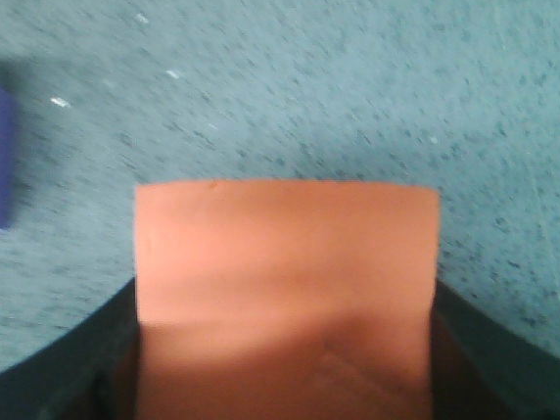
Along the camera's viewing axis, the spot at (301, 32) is 23 cm out.
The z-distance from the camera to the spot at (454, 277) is 20 cm.
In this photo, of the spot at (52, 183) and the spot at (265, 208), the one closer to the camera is the spot at (265, 208).
